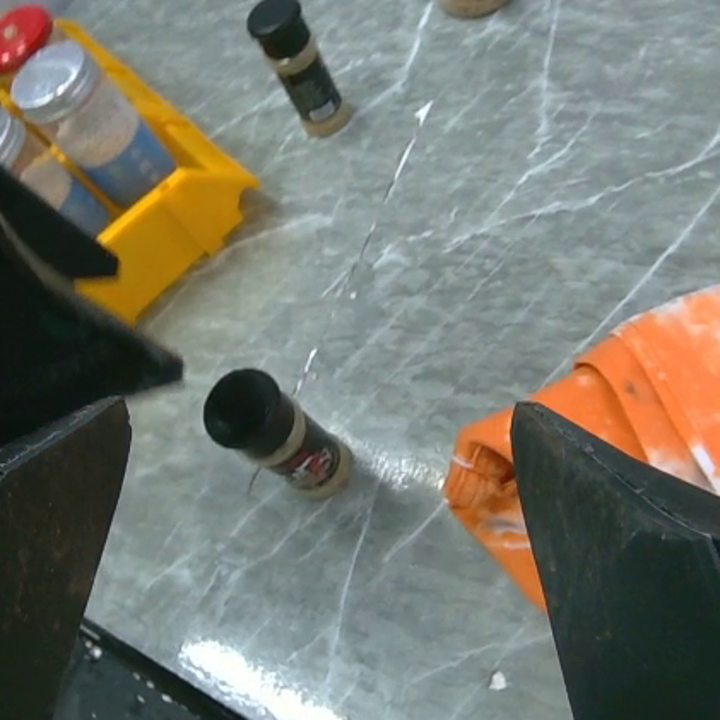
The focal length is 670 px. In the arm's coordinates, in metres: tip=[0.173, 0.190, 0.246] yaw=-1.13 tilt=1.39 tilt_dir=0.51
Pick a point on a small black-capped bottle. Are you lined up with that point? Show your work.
Small black-capped bottle: at (276, 21)
Going straight down, the gripper lands at: (503, 579)
Offset right in the picture: about -0.093 m
Offset up in the picture: about 0.346 m
Picture right, in the arm's axes = (cos(yaw), sin(yaw)) = (cos(-1.13), sin(-1.13)) = (0.427, -0.904)
Picture up, in the arm's axes = (-sin(yaw), cos(yaw)) = (0.904, 0.427)
Move = offset right * picture right + offset up * picture up = -0.093 * (0.427, -0.904) + 0.346 * (0.904, 0.427) = (0.273, 0.232) m
Goal = tip + move = (0.173, 0.190) + (0.273, 0.232) = (0.446, 0.422) m
Length of the move = sqrt(0.273^2 + 0.232^2) = 0.358 m
Lined up (within 0.02 m)? 0.358 >= 0.02, so no
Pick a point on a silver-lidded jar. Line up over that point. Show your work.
Silver-lidded jar: at (62, 89)
Going straight down, the gripper lands at: (503, 579)
Offset right in the picture: about -0.214 m
Offset up in the picture: about 0.280 m
Picture right, in the arm's axes = (cos(yaw), sin(yaw)) = (cos(-1.13), sin(-1.13)) = (0.427, -0.904)
Picture up, in the arm's axes = (-sin(yaw), cos(yaw)) = (0.904, 0.427)
Move = offset right * picture right + offset up * picture up = -0.214 * (0.427, -0.904) + 0.280 * (0.904, 0.427) = (0.162, 0.313) m
Goal = tip + move = (0.173, 0.190) + (0.162, 0.313) = (0.335, 0.503) m
Length of the move = sqrt(0.162^2 + 0.313^2) = 0.352 m
Lined up to begin with (within 0.02 m)? 0.352 >= 0.02, so no
